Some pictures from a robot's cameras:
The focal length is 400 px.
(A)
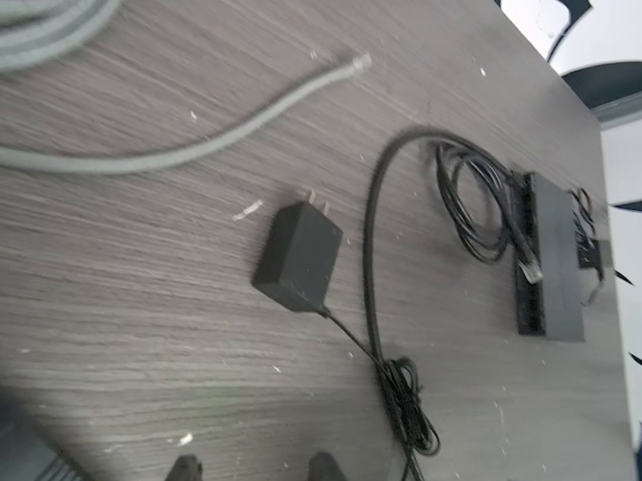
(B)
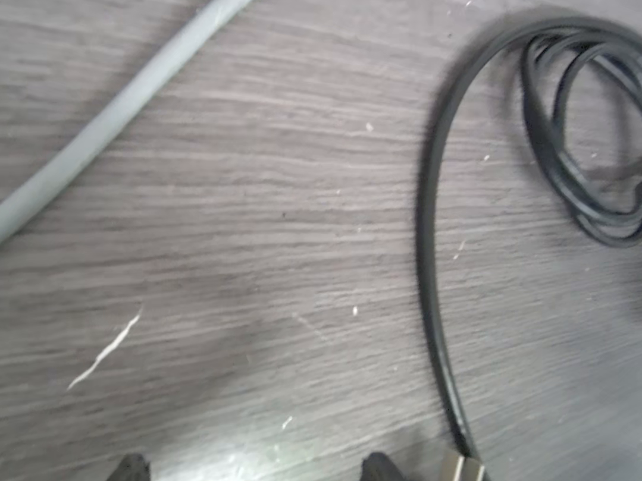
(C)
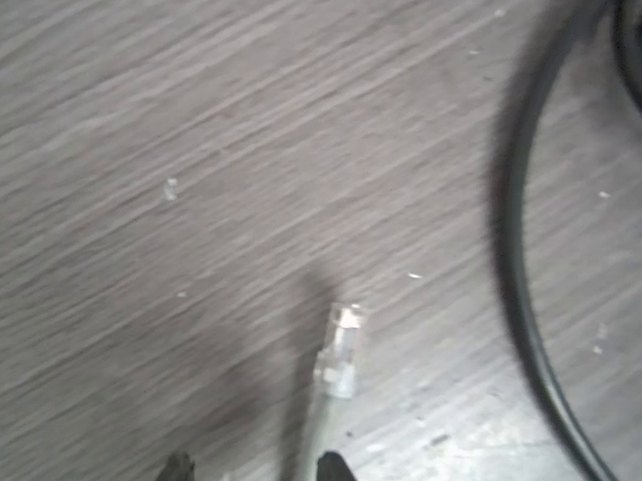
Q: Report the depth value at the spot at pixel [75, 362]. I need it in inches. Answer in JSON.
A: {"result_in": 4}
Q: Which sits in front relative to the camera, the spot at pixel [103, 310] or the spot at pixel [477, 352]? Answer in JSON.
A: {"result": "spot at pixel [103, 310]"}
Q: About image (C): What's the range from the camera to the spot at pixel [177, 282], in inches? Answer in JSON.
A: {"result_in": 4}
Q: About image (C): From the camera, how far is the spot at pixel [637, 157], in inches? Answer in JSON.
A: {"result_in": 6}
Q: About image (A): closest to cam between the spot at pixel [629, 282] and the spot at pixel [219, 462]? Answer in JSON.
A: {"result": "spot at pixel [219, 462]"}
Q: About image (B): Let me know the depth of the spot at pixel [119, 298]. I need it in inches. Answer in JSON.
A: {"result_in": 4}
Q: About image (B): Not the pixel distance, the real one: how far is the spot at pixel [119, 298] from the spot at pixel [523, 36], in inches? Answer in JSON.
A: {"result_in": 8}
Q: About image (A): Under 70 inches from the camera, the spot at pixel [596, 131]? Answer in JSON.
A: {"result": true}
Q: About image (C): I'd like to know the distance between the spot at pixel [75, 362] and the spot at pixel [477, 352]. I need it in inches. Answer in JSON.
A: {"result_in": 5}
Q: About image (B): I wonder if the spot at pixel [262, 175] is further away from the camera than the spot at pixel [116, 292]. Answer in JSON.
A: {"result": true}
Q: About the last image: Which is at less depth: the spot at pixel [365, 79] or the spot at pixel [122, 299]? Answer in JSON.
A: {"result": "spot at pixel [122, 299]"}
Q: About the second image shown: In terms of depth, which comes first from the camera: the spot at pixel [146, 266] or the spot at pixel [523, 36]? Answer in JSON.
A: {"result": "spot at pixel [146, 266]"}
